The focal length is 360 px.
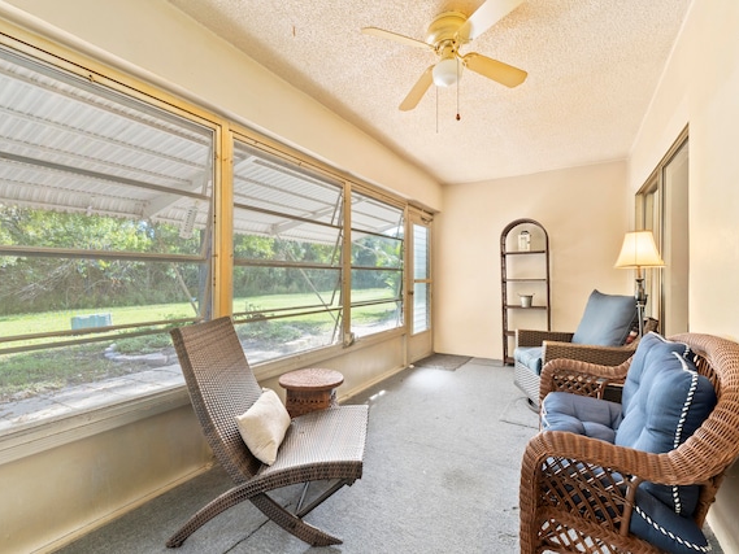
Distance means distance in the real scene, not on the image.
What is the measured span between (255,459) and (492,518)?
1.17 meters

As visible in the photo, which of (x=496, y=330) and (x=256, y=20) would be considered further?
(x=496, y=330)

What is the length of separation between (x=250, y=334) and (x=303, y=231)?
97 cm

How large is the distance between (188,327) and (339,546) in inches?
47.0

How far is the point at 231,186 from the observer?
2299 millimetres

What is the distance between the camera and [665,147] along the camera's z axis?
2.47 m

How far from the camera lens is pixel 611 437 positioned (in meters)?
1.58

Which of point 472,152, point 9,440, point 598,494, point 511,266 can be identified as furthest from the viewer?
point 511,266

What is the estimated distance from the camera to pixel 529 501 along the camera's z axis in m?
1.22

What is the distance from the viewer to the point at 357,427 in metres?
1.88

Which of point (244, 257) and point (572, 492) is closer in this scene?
point (572, 492)

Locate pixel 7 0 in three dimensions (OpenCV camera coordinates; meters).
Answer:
(-1.37, -1.05, 1.33)

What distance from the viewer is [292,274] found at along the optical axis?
2899 millimetres

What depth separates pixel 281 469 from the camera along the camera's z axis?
1.50 metres

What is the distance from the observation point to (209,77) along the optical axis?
6.75 feet

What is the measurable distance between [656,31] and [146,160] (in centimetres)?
296

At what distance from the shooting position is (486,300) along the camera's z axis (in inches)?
199

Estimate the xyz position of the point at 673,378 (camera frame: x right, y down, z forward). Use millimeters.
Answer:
(985, 329, 1188)

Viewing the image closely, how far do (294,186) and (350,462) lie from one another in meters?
2.17

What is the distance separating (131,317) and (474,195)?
450cm

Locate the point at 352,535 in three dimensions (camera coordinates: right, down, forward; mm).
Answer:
(-78, 1156, 1604)

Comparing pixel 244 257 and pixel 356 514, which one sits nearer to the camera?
pixel 356 514

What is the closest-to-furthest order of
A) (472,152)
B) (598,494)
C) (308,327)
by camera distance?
1. (598,494)
2. (308,327)
3. (472,152)
